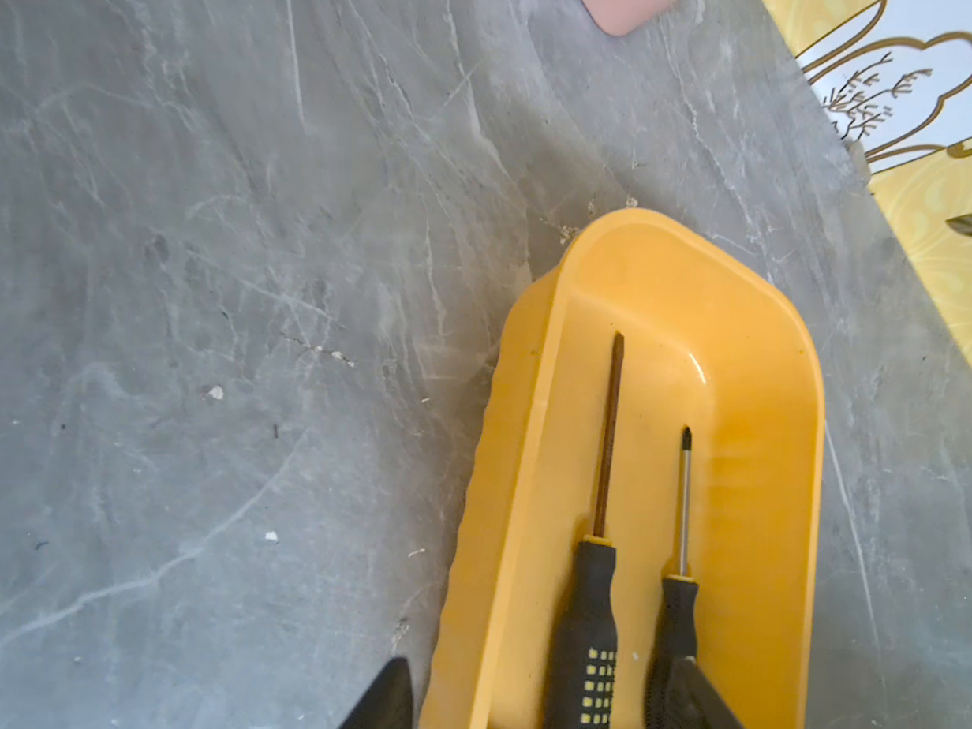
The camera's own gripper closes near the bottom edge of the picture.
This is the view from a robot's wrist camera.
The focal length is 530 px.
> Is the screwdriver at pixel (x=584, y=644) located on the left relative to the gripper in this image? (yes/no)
no
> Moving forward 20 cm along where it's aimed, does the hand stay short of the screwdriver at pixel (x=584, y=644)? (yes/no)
no
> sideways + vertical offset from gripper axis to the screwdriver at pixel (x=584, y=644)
right 2.2 cm; down 10.9 cm
